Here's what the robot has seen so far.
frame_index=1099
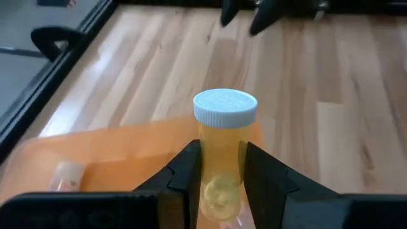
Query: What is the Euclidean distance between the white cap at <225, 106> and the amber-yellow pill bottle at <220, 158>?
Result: 0.024 meters.
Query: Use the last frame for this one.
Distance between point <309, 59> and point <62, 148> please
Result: 0.367 meters.
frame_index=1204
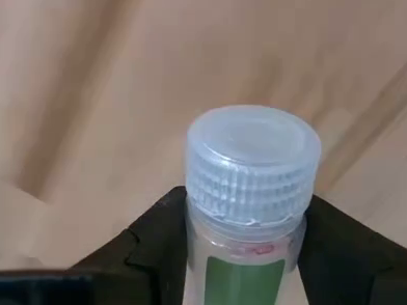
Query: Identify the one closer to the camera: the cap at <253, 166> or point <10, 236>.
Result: The cap at <253, 166>.
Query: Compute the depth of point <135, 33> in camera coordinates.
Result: 0.126 meters.
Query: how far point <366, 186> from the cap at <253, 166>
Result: 0.085 meters.
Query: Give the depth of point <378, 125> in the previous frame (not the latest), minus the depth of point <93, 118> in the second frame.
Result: 0.117 meters.
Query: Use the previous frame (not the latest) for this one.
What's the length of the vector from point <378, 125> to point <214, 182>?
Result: 0.273 meters.
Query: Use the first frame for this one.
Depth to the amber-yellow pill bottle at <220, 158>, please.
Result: 0.092 meters.
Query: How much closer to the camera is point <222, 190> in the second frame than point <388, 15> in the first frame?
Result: 0.285 meters.
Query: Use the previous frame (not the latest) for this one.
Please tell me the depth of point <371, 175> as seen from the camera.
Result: 0.232 meters.
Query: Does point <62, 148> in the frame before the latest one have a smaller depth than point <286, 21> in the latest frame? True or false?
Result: False.
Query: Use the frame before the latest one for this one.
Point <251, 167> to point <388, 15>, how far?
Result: 0.459 meters.
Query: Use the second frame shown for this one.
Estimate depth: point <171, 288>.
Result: 0.081 meters.
